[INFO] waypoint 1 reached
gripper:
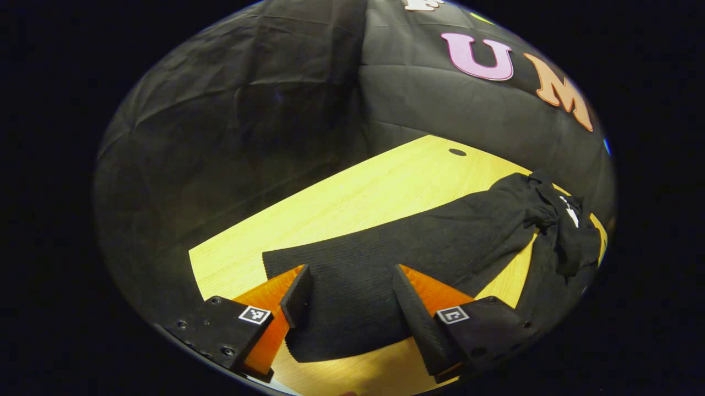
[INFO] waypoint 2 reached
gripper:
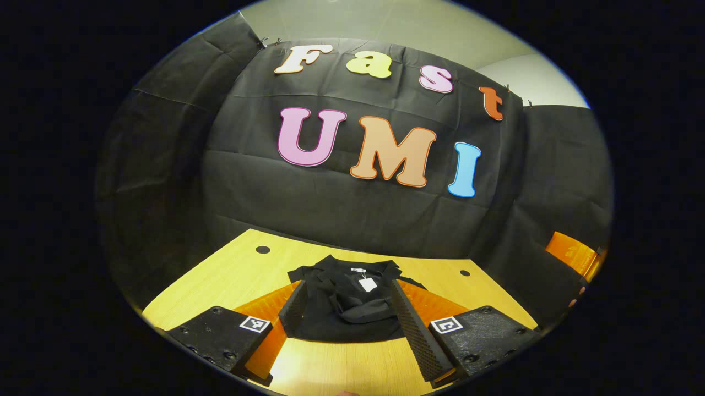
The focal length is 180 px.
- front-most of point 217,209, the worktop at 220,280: the worktop at 220,280
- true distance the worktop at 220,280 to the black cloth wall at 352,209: 560 millimetres
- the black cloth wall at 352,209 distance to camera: 705 millimetres
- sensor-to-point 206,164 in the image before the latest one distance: 302 millimetres
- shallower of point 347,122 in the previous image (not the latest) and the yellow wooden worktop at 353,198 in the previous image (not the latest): the yellow wooden worktop at 353,198 in the previous image (not the latest)
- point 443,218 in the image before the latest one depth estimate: 187 millimetres
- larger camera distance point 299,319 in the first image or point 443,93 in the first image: point 443,93 in the first image
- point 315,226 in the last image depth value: 720 millimetres
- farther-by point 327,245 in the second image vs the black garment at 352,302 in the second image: 410 millimetres
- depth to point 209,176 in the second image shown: 662 millimetres
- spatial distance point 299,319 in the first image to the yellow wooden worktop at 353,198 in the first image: 170 millimetres
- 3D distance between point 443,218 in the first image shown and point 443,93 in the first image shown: 601 millimetres
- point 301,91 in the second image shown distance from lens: 636 millimetres
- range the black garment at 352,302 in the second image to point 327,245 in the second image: 425 millimetres
